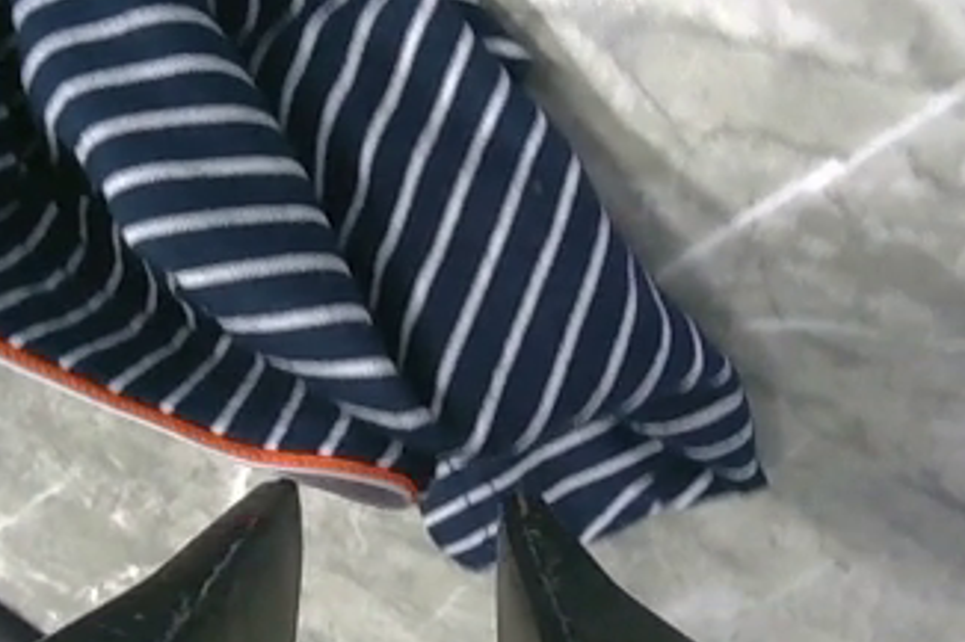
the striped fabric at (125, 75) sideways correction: left 0.034 m
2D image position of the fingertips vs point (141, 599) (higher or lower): higher
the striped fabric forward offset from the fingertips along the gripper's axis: 0.040 m
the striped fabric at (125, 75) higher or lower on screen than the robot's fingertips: higher
